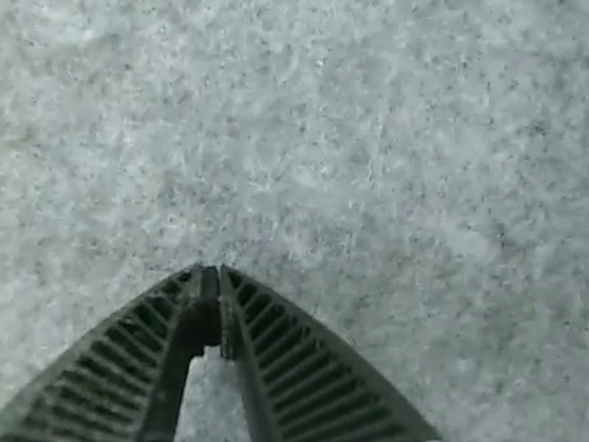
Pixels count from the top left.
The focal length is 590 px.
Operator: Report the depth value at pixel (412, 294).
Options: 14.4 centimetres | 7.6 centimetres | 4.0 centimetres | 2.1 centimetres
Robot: 14.4 centimetres
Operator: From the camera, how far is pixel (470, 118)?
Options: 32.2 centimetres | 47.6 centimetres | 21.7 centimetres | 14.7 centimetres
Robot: 14.7 centimetres
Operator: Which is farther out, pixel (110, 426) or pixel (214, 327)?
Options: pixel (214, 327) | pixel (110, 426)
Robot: pixel (214, 327)
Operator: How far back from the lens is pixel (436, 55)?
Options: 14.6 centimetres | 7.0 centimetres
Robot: 14.6 centimetres
